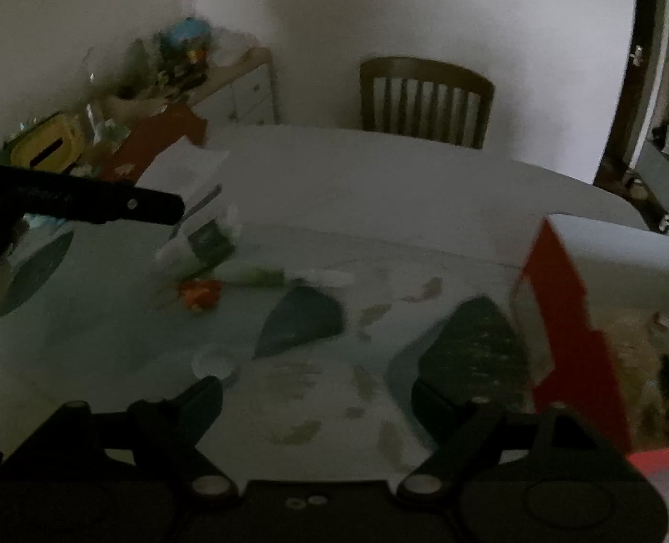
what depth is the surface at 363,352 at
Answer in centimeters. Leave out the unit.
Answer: 30.2
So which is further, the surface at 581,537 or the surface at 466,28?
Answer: surface at 466,28
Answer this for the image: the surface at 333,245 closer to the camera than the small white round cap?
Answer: No
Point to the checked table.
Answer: Can't see any checked table
